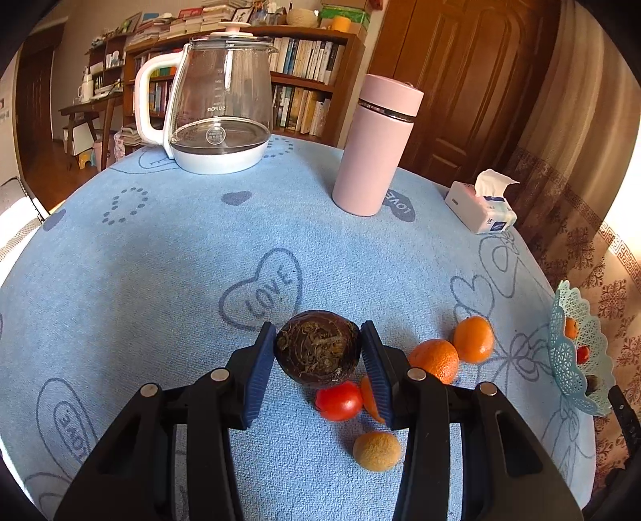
Prompt: If this picture were rotated 90 degrees clockwise, which of the dark brown round fruit near (317, 353) or the small tan fruit near (377, 451) would be further left?
Response: the small tan fruit

Prompt: Of the pink flask or the tissue pack, which would a left-moving sweep hit last?
Response: the pink flask

Prompt: Reading the image from its top edge downward, does the dark brown round fruit near (317, 353) come after the pink flask?
Response: yes

Prompt: Which way would a fan aimed from the dark brown round fruit near (317, 353) at the tissue pack push the air, right or left as seen by the camera?
Response: right

